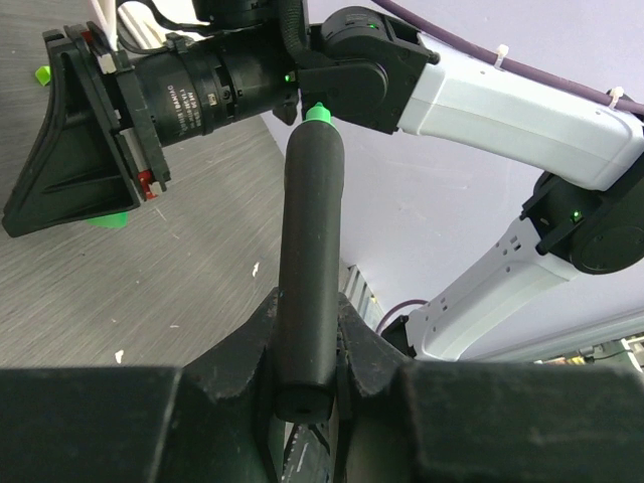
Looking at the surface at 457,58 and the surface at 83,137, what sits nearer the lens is the surface at 83,137.
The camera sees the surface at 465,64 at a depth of 0.28 m.
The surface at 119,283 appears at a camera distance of 0.35 m.
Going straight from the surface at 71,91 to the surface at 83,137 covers 0.03 m.
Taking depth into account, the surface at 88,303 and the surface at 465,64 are 0.31 m apart.
